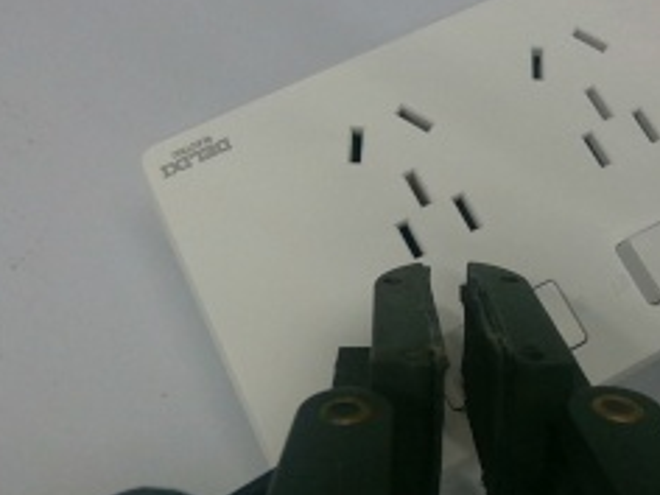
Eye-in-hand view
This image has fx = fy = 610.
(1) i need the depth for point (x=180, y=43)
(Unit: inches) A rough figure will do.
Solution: 7 in.
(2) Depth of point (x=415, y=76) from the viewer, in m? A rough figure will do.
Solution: 0.13 m.
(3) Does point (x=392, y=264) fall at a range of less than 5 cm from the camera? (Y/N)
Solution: N.
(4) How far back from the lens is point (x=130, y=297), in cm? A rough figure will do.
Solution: 15 cm.
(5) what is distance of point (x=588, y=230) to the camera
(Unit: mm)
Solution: 117 mm.
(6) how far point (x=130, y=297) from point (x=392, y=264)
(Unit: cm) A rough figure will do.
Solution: 7 cm.
